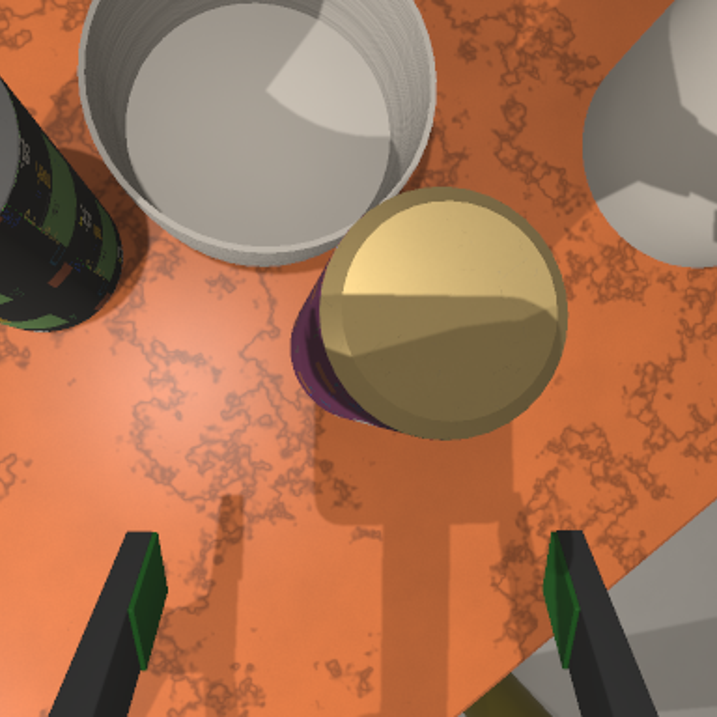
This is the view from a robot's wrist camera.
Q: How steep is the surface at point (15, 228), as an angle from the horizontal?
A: 90°
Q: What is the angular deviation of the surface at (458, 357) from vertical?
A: 90°
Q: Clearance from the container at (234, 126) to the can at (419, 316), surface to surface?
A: 7 millimeters
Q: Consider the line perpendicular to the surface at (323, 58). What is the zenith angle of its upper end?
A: 0°
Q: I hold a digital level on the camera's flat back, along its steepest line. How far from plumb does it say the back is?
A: 82°
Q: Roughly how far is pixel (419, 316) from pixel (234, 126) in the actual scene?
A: 158 millimeters
